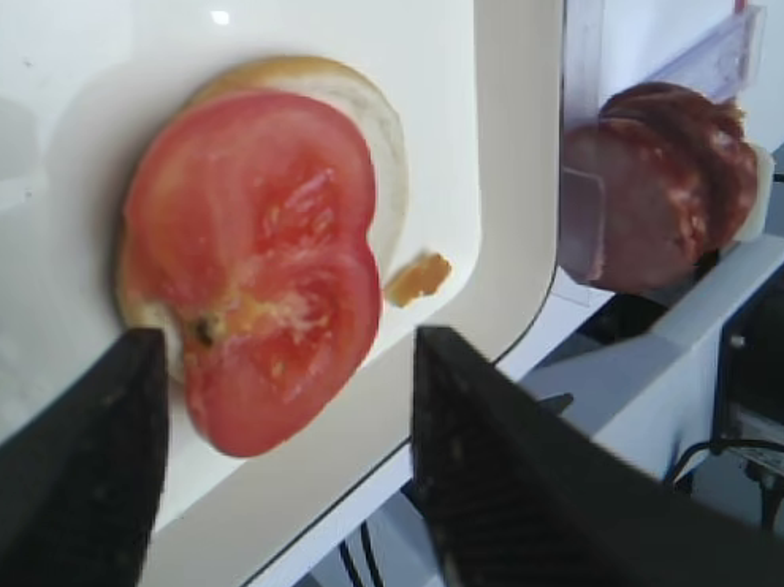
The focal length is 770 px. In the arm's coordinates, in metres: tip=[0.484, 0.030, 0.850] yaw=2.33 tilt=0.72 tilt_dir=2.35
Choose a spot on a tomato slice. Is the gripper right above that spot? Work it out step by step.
Tomato slice: pixel (254, 266)
Going straight down, the gripper lands at: (108, 266)
Error right in the picture: about 0.023 m
Error up in the picture: about 0.000 m
Picture right, in the arm's axes = (cos(yaw), sin(yaw)) = (cos(2.33), sin(2.33)) = (-0.688, 0.725)
Picture up, in the arm's axes = (-sin(yaw), cos(yaw)) = (-0.725, -0.688)
Move = error right * picture right + error up * picture up = 0.023 * (-0.688, 0.725) + 0.000 * (-0.725, -0.688) = (-0.016, 0.017) m
New position = tip + move = (0.484, 0.030) + (-0.016, 0.017) = (0.468, 0.047) m
Distance to move = sqrt((-0.016)^2 + 0.017^2) = 0.023 m
Lined up (within 0.02 m)? 0.023 >= 0.02, so no
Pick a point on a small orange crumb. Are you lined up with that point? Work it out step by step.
Small orange crumb: pixel (418, 277)
Going straight down, the gripper lands at: (108, 266)
Error right in the picture: about 0.110 m
Error up in the picture: about -0.041 m
Picture right, in the arm's axes = (cos(yaw), sin(yaw)) = (cos(2.33), sin(2.33)) = (-0.688, 0.725)
Picture up, in the arm's axes = (-sin(yaw), cos(yaw)) = (-0.725, -0.688)
Move = error right * picture right + error up * picture up = 0.110 * (-0.688, 0.725) + (-0.041) * (-0.725, -0.688) = (-0.046, 0.108) m
New position = tip + move = (0.484, 0.030) + (-0.046, 0.108) = (0.438, 0.138) m
Distance to move = sqrt((-0.046)^2 + 0.108^2) = 0.117 m
Lined up (within 0.02 m)? 0.117 >= 0.02, so no
